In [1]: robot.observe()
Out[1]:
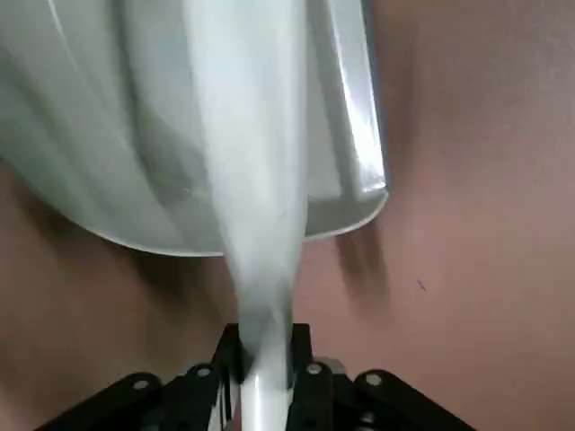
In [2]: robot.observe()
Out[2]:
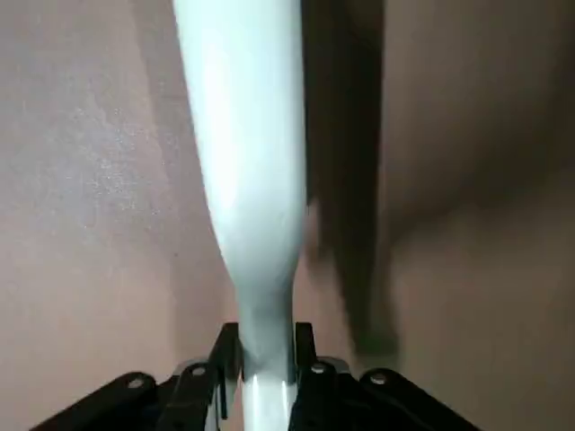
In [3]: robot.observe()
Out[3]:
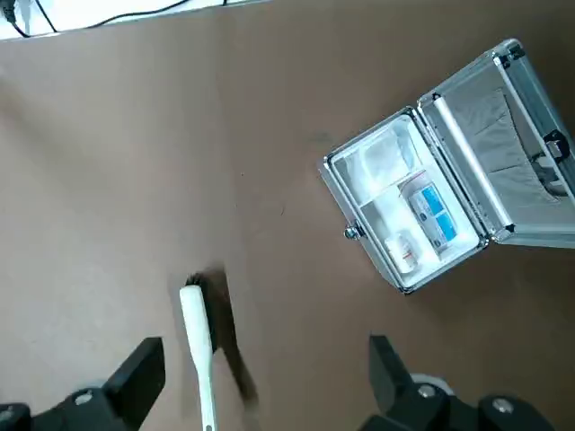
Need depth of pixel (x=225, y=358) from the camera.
65.5 centimeters

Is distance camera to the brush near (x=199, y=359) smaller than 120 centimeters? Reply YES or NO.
YES

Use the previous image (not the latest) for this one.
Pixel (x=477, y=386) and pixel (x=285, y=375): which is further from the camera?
Pixel (x=477, y=386)

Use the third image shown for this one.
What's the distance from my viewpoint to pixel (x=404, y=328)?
65.6 centimeters

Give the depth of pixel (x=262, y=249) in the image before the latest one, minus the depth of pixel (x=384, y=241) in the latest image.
-42.7 centimeters

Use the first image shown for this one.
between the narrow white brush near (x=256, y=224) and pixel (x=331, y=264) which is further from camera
Pixel (x=331, y=264)

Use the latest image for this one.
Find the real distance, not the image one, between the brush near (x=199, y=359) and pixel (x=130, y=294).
18.3 centimeters

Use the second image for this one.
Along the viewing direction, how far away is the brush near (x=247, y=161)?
10.9 centimeters

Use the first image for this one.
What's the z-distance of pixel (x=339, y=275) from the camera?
24.2 centimeters

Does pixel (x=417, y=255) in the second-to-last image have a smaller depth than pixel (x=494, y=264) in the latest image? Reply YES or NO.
YES

